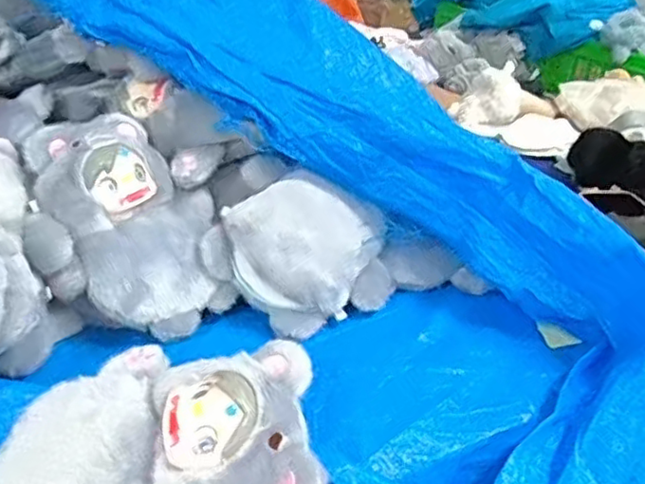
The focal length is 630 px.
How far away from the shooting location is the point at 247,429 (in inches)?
14.38

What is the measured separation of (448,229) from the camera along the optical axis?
22.42 inches

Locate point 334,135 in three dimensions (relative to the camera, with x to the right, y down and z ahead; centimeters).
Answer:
(1.1, -9.6, 56.4)

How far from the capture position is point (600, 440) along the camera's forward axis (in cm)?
43.1

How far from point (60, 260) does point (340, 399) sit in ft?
0.805

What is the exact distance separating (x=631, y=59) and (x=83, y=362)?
1.050 meters

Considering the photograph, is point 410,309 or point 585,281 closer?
point 585,281

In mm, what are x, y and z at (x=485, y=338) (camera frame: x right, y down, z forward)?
(142, 84, 552)

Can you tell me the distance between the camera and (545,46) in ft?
4.078

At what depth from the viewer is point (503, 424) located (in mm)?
468

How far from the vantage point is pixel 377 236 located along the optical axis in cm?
59.9

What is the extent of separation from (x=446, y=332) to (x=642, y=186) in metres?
0.442

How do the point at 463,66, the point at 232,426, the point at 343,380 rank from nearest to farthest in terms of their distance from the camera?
the point at 232,426
the point at 343,380
the point at 463,66

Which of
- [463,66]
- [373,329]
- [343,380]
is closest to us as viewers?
[343,380]

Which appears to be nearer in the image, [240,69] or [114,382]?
[114,382]

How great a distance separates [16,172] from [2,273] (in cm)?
12.1

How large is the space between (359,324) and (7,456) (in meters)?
0.295

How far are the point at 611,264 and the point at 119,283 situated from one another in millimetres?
395

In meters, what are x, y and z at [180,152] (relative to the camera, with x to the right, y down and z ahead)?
(-0.135, -0.086, 0.601)

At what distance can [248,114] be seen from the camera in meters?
0.563

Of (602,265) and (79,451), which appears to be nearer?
(79,451)

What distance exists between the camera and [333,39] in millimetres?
725

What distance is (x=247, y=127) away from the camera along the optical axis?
57.0 centimetres
